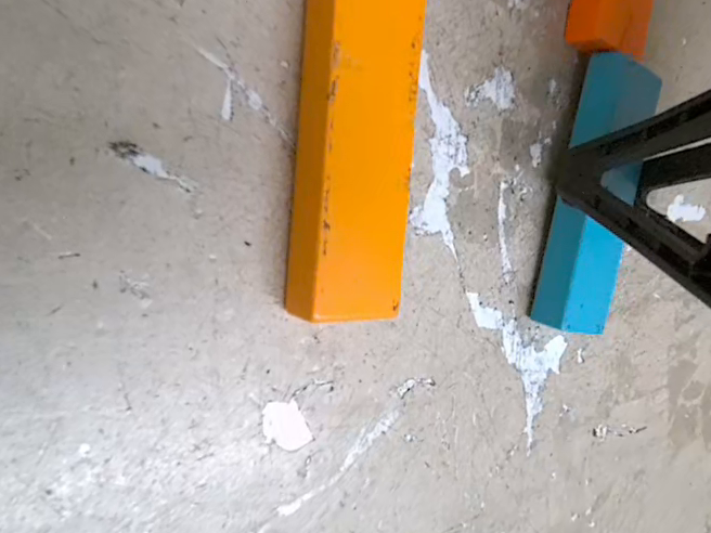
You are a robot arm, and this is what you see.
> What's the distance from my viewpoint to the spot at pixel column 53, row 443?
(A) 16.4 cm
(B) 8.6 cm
A
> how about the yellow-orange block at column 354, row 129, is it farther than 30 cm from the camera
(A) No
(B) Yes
A
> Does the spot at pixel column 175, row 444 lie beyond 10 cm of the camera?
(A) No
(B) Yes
B
